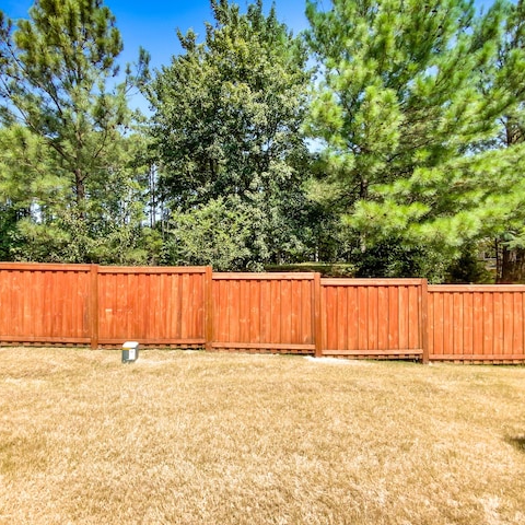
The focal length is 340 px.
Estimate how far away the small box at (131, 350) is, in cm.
564.5
